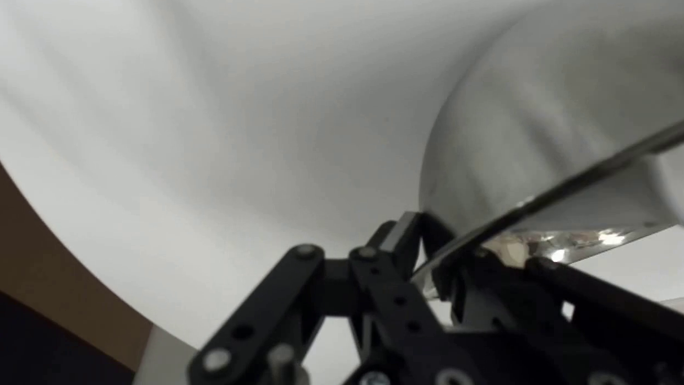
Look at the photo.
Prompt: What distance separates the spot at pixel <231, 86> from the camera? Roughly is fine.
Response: 21 cm

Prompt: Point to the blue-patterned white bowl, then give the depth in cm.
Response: no blue-patterned white bowl in this image

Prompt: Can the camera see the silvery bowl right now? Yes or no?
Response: yes

